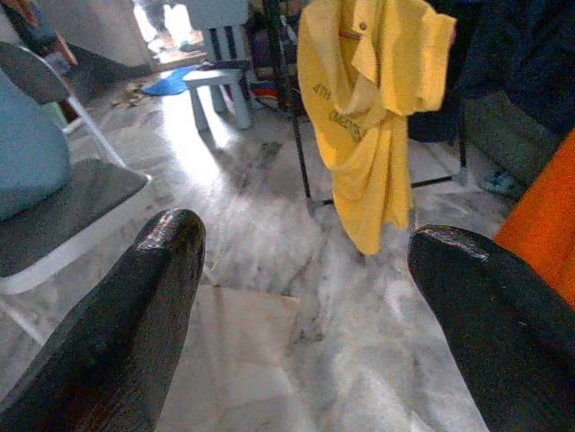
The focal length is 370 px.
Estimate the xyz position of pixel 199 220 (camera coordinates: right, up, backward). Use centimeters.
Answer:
(-2.5, -0.2, -9.9)

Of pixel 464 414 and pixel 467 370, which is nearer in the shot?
pixel 467 370

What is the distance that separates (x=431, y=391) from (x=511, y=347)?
844mm

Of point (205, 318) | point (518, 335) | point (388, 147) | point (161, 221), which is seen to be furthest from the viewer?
point (205, 318)

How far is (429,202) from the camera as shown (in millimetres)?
1223

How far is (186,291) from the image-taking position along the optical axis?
0.288 ft

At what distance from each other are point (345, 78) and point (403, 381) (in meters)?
0.65

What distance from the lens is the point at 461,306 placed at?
80mm

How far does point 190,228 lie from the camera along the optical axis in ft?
0.29

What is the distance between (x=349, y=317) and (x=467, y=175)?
0.72 m

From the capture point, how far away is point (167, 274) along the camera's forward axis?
0.07m

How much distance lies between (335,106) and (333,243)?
0.54m

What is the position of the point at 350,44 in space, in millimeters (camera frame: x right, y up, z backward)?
(104, 298, -639)

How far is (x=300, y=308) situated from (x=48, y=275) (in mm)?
590

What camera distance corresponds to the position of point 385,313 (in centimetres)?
93.8

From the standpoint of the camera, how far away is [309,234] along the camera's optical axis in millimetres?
1191

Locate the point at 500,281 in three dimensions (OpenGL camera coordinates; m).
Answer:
(0.040, -0.013, -0.069)

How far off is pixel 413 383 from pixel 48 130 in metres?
1.02

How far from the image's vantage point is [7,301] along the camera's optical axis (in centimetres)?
77.1

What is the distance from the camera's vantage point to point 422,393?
2.560ft

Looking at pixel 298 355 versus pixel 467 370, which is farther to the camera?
pixel 298 355

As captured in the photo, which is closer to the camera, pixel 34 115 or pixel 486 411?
pixel 486 411

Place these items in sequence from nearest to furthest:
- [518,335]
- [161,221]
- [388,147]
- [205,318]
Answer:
[518,335] < [161,221] < [388,147] < [205,318]
